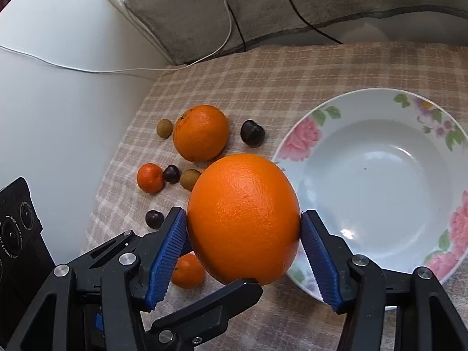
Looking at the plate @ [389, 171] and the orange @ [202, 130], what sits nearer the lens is the plate.
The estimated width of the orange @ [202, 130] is 6.4 cm.
